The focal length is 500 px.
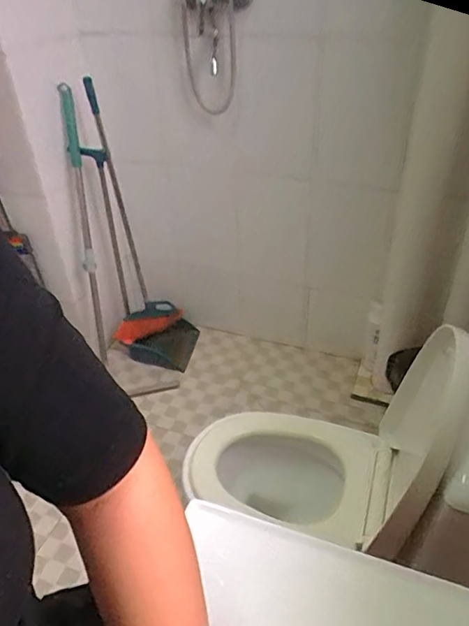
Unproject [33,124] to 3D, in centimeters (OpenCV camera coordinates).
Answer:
(-61.0, -57.2, 151.7)

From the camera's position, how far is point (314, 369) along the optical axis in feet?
5.84

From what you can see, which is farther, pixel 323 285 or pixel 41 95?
pixel 323 285

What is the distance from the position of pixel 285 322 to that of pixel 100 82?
104.3 cm

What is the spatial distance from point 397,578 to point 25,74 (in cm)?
157.3

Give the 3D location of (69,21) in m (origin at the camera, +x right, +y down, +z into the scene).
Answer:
(-0.445, -0.785, 1.349)

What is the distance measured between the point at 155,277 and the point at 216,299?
26.6 centimetres

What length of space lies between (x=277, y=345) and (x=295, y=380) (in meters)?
0.24

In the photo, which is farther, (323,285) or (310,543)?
(323,285)

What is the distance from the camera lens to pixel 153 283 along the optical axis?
6.733ft

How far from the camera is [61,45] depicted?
1.39 meters

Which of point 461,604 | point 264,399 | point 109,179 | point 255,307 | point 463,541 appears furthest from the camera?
point 255,307

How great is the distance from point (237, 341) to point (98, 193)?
740mm

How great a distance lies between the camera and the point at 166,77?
1492 millimetres

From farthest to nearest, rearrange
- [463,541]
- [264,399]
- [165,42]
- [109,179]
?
1. [264,399]
2. [109,179]
3. [165,42]
4. [463,541]

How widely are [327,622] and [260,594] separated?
0.211ft

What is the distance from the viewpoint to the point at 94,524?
0.33 metres

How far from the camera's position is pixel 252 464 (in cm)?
119.7

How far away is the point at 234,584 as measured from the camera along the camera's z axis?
1.562 feet

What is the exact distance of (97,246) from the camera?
177.1cm

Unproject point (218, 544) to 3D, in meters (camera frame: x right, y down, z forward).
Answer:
(-0.016, 0.230, 0.498)

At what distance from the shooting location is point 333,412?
5.533ft

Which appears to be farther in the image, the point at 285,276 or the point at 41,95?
the point at 285,276
